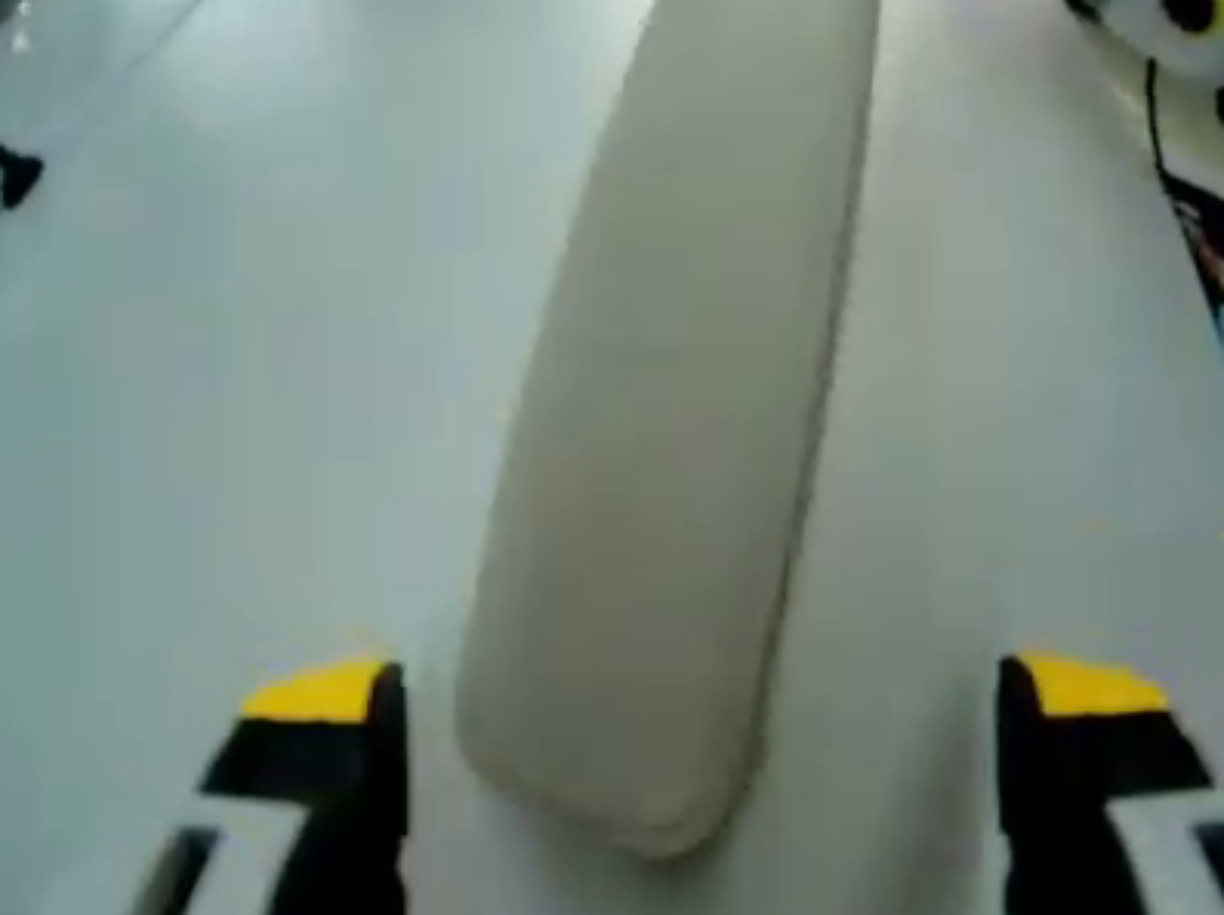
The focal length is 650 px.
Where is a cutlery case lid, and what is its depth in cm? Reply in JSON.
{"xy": [689, 361], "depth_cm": 10.7}
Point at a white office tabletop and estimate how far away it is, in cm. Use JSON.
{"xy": [257, 269], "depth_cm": 17.5}
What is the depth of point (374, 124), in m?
0.208
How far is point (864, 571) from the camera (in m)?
0.147
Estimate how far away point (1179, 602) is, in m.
0.146
